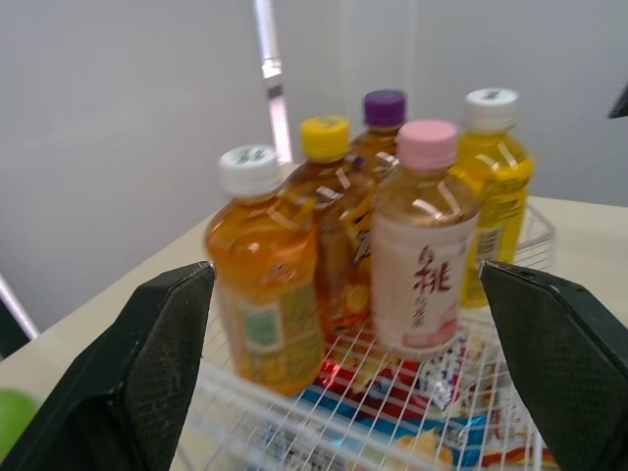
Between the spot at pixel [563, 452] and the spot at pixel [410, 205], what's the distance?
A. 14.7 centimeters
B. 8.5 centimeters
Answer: A.
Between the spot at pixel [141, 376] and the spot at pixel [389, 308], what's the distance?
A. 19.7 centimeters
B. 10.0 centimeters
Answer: A.
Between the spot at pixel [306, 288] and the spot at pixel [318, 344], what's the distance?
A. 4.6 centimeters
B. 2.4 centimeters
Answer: A.
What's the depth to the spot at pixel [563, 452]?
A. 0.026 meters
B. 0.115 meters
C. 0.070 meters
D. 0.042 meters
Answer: C.
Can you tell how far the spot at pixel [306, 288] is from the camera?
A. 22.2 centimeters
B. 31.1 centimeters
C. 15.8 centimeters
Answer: A.
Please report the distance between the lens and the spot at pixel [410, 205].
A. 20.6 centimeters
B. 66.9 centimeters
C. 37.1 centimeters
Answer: A.
